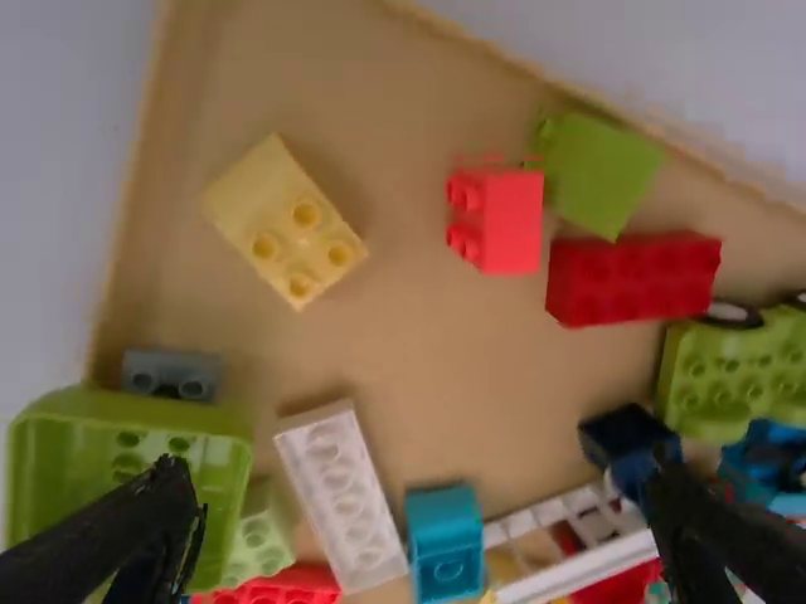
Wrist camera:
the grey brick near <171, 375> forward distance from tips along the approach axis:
7.1 centimeters.
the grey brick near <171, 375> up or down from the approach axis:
Down.
